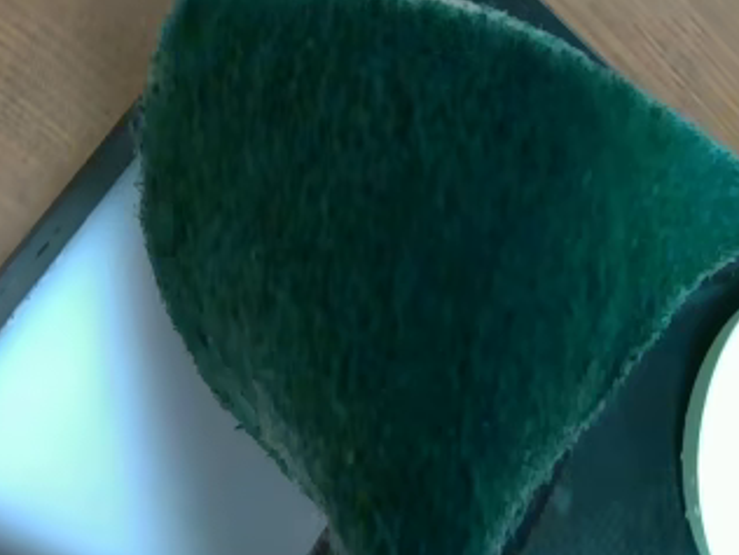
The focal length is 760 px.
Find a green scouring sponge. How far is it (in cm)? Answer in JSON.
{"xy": [429, 263], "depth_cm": 6.1}
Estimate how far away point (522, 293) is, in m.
0.062
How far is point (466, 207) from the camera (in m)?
0.062
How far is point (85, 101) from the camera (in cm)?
25.0
